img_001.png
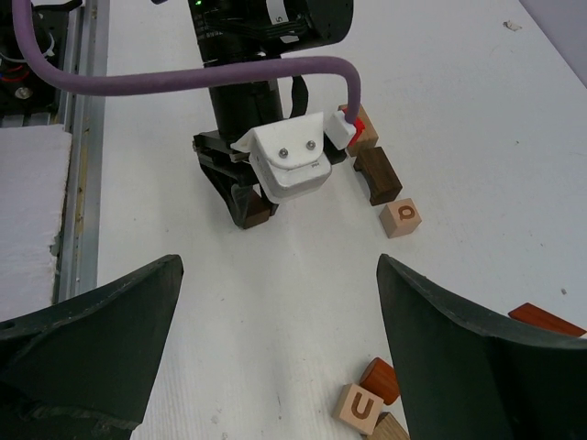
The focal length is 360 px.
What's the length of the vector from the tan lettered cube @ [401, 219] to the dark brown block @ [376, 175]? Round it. 6 cm
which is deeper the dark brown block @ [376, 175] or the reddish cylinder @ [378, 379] the dark brown block
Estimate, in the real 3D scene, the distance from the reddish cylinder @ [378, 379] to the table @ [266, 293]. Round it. 13 cm
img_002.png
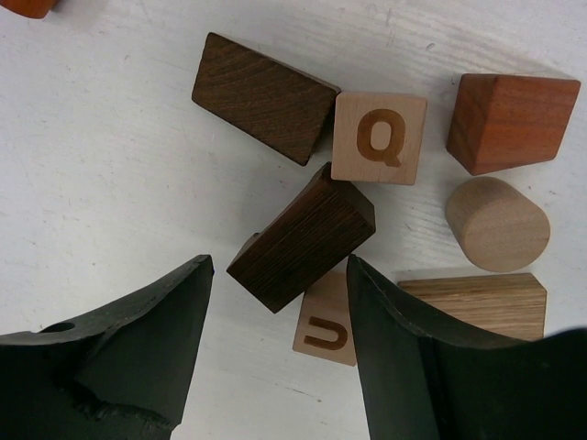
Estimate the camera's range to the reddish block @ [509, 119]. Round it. 11 cm
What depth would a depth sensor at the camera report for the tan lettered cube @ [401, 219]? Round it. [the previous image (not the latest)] 38 cm
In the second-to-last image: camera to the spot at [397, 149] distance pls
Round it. 46 cm
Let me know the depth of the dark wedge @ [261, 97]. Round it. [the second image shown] 14 cm
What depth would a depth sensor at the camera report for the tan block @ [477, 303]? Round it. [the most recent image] 16 cm
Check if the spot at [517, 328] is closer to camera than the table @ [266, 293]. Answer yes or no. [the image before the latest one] yes
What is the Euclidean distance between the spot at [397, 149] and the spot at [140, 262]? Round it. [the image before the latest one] 33 cm
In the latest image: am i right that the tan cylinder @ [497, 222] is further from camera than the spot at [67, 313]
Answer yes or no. no
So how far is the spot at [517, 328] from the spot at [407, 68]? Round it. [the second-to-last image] 54 cm
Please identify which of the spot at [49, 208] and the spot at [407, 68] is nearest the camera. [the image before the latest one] the spot at [49, 208]
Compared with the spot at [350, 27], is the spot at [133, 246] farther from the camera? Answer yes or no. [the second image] yes
